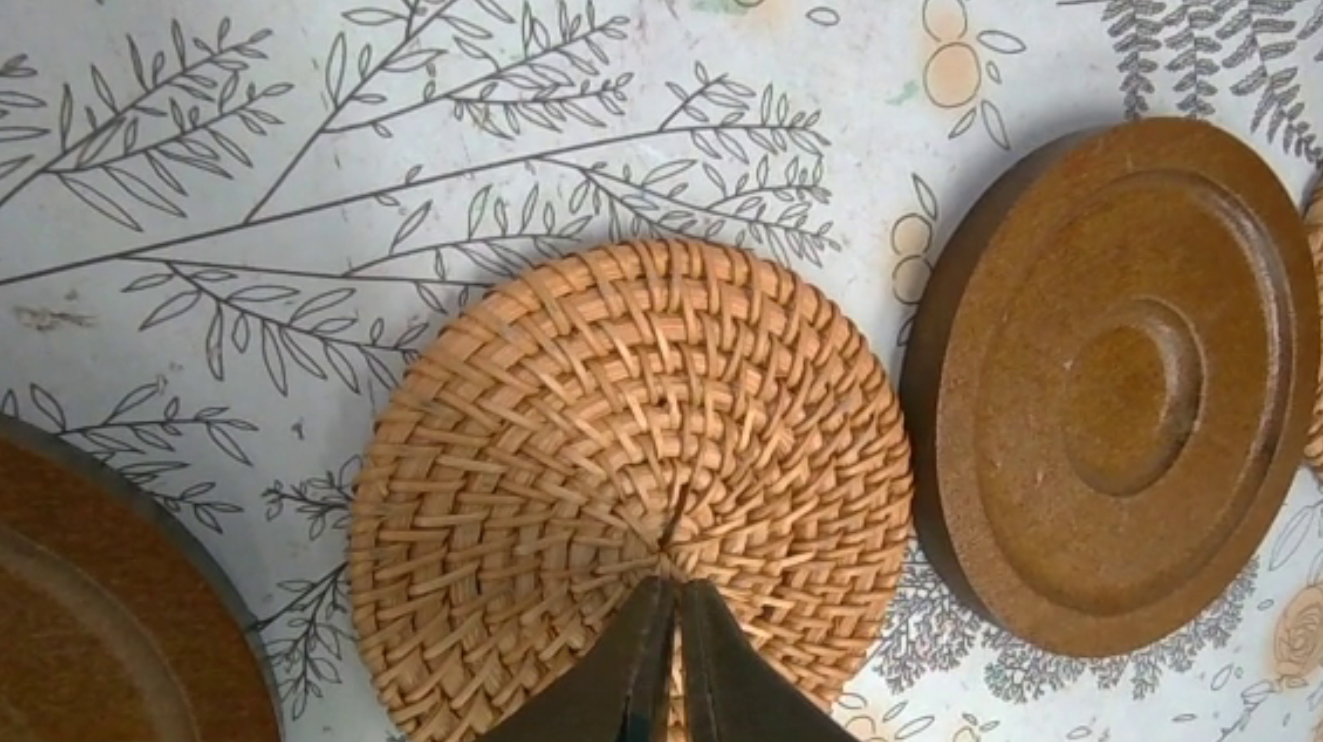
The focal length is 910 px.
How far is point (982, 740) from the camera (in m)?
0.199
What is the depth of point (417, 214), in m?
0.130
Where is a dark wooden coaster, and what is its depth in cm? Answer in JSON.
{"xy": [1113, 363], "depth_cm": 18.7}
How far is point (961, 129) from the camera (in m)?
0.165
